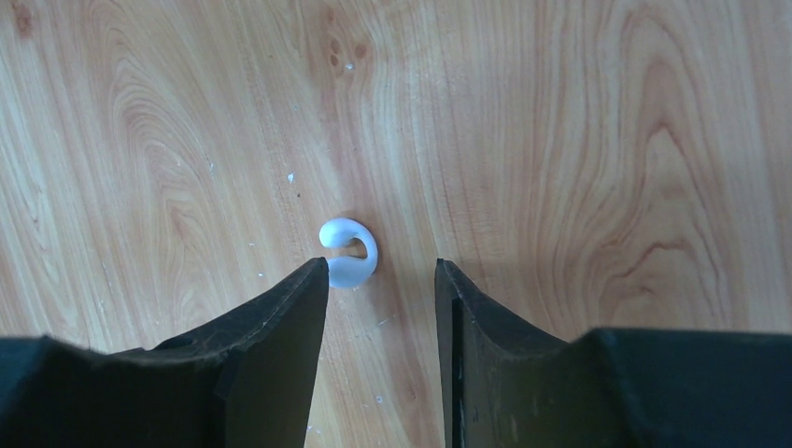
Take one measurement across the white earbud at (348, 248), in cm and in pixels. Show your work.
Actual size ≈ 2.8 cm
Edge pixels: (342, 217), (357, 285)
Size in the image = √((357 − 342)² + (285 − 217)²) = 70 px
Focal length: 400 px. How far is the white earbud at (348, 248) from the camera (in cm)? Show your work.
Depth = focal length × actual size ÷ size in the image = 400 × 2.8 ÷ 70 = 16.0 cm
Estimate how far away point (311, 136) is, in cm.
16.5
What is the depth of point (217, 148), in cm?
17.8
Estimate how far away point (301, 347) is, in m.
0.112
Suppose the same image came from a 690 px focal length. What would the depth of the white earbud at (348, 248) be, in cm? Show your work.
Depth = focal length × actual size ÷ size in the image = 690 × 2.8 ÷ 70 = 27.6 cm
